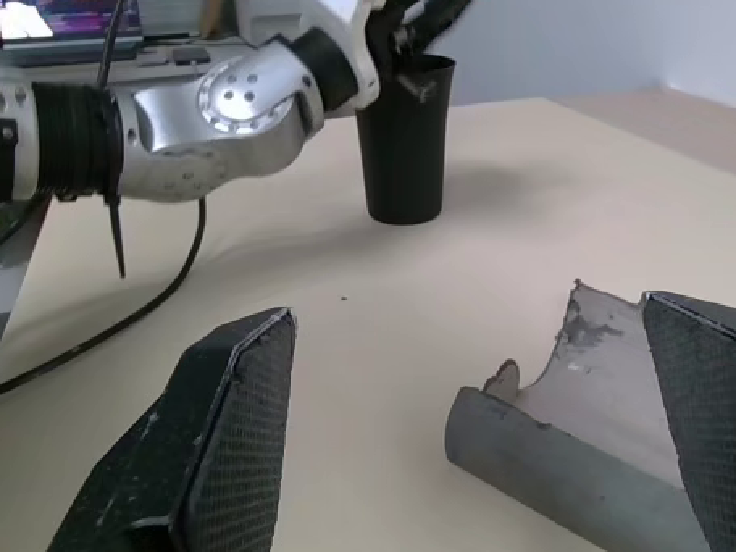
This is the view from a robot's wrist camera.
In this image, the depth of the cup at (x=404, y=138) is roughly 454 millimetres.
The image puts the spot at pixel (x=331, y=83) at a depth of 380 millimetres.
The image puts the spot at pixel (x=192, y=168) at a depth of 365 millimetres.
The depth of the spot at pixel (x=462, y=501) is 250 millimetres.
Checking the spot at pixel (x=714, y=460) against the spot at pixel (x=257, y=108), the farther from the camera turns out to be the spot at pixel (x=257, y=108).
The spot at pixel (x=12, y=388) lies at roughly 336 millimetres from the camera.
